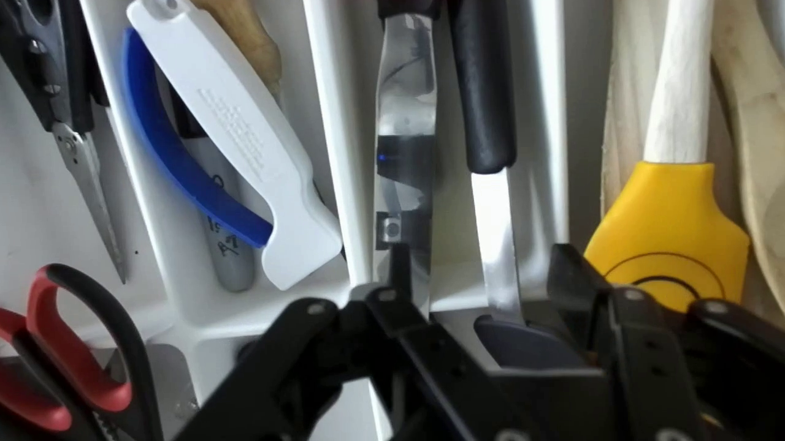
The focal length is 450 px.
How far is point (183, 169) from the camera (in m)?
0.217
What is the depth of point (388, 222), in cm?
21.5
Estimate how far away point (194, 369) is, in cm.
23.5
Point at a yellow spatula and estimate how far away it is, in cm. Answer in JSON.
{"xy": [668, 239], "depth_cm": 16.7}
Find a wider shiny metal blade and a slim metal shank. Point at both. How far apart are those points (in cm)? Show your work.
Wider shiny metal blade: at (406, 92), depth ~ 20.5 cm
Slim metal shank: at (495, 227), depth ~ 20.5 cm
Offset across the image ~ 7.3 cm
Depth offset = 20.5 - 20.5 = 0.0 cm
Total distance = sqrt(offset across the image**2 + depth offset**2) = sqrt(7.3**2 + 0.0**2) = 7.3 cm
